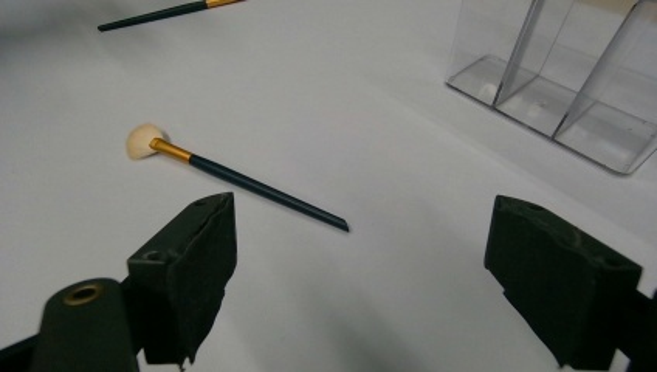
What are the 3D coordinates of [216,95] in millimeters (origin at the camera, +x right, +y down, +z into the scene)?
(-87, -70, 261)

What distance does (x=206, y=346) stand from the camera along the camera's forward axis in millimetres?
145

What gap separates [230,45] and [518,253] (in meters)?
0.301

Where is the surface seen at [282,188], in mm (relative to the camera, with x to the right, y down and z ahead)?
(-26, 1, 197)

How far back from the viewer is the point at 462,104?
23.1 centimetres

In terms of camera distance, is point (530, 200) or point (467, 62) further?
point (467, 62)

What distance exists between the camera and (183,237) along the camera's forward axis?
0.070 m

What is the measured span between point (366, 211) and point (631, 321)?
12.5 cm

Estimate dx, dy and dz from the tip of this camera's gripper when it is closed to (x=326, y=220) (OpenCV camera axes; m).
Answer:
(-0.010, 0.012, 0.064)

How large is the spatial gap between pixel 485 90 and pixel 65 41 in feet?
1.294

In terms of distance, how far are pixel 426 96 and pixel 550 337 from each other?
0.192m

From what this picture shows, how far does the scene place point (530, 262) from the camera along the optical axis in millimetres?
79

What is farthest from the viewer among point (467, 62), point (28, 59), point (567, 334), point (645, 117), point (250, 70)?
point (28, 59)

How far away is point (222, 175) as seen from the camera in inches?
7.83

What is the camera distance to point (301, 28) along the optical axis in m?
0.317

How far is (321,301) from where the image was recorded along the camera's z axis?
0.501ft

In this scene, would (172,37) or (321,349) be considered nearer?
(321,349)

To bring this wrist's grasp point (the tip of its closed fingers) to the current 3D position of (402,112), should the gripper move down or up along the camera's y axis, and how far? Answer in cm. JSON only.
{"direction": "up", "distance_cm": 5.7}

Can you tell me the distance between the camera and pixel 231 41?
12.34 inches

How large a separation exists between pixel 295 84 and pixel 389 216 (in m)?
0.139

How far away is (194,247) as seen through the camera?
0.070 metres

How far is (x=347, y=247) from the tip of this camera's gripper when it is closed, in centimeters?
6.2

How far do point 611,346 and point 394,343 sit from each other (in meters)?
0.086

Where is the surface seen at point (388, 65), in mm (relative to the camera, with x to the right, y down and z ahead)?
(48, -96, 268)

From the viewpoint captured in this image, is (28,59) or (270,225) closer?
(270,225)

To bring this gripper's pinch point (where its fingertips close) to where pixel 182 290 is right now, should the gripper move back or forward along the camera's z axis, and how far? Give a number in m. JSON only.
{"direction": "back", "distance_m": 0.047}

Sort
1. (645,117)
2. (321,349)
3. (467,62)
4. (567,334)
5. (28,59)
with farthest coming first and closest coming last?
(28,59), (467,62), (645,117), (321,349), (567,334)
